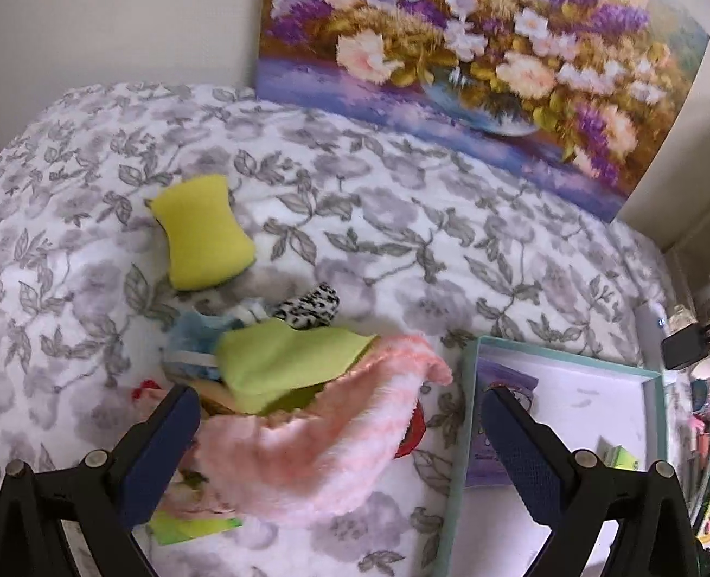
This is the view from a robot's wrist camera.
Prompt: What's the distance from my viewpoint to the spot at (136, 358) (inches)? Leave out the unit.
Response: 8.9

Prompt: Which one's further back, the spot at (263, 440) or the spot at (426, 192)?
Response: spot at (426, 192)

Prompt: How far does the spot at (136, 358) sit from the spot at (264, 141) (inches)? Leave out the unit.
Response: 11.5

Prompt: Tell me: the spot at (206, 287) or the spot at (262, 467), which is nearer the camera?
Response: spot at (262, 467)

